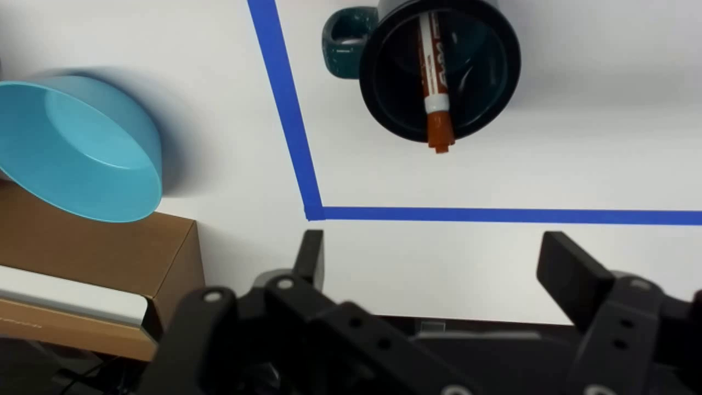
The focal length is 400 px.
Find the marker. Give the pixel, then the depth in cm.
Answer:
[435,77], 27.8 cm

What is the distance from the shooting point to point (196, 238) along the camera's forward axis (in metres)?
0.575

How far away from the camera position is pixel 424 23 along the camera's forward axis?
0.279 meters

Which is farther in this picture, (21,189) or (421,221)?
(21,189)

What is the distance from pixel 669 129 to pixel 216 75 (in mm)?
423

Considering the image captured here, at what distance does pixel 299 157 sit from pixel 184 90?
13.3 cm

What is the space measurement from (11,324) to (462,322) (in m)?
0.651

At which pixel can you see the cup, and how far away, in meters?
(480,103), 0.282 meters

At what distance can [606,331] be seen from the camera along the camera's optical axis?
0.089 m

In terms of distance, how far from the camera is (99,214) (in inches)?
18.16

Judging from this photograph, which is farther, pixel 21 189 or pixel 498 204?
pixel 21 189

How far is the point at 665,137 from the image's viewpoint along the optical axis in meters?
0.374

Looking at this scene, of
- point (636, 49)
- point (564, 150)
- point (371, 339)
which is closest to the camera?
point (371, 339)

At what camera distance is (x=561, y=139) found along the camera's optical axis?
0.389 m

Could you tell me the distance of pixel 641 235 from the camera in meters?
0.470

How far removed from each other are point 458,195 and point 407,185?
5.9 cm

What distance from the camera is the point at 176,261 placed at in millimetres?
513

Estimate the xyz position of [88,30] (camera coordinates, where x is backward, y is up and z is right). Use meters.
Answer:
(-0.365, 0.153, -0.241)

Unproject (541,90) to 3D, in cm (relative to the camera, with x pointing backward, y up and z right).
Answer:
(-35.5, 9.6, 16.5)
